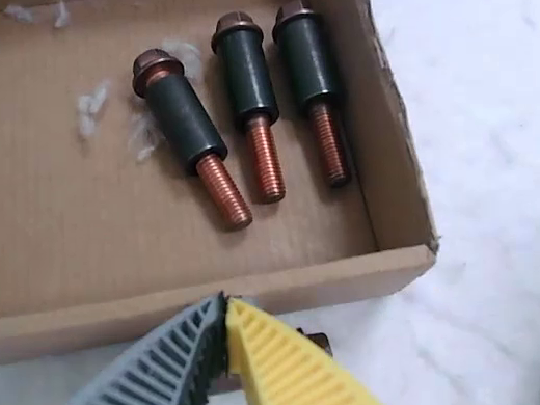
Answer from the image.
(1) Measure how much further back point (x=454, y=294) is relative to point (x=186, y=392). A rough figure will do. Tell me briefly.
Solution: 3 inches.
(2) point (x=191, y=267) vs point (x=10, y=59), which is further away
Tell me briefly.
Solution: Point (x=10, y=59), by depth.
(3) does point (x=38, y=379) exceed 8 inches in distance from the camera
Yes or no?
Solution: no
